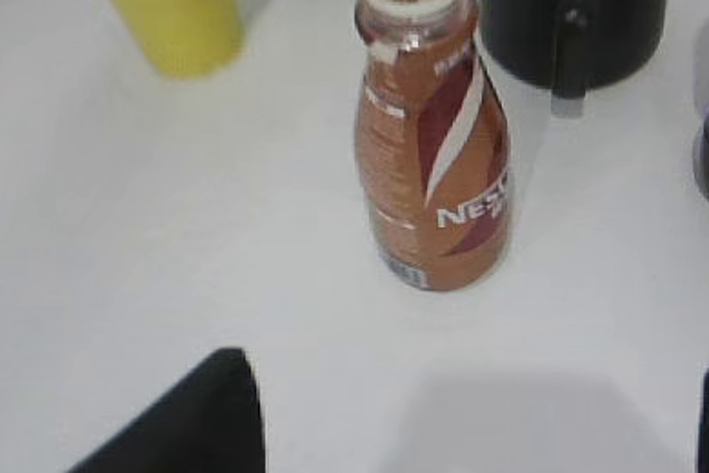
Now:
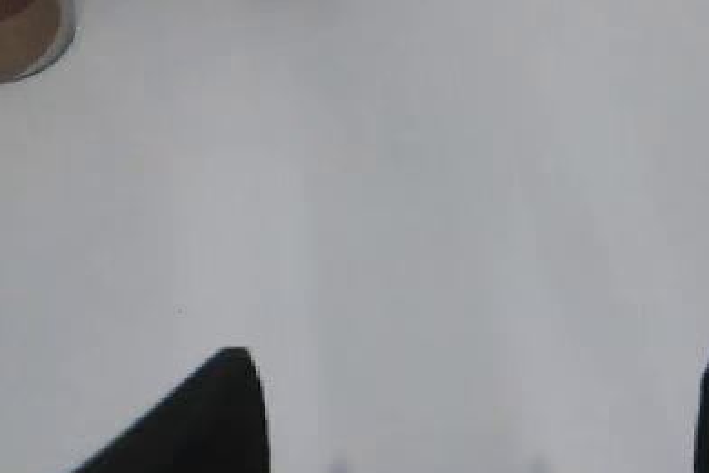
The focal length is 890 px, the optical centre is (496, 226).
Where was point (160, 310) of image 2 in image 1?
out of view
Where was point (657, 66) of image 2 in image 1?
out of view
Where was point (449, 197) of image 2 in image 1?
out of view
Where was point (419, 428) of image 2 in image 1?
out of view
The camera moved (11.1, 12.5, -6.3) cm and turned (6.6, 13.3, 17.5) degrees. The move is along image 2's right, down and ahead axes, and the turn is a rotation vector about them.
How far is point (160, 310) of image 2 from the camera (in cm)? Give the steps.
In image 1: out of view, so can't triangulate
Estimated depth ≈ 29.1 cm
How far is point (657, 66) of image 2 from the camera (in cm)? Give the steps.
In image 1: out of view, so can't triangulate
Estimated depth ≈ 35.9 cm
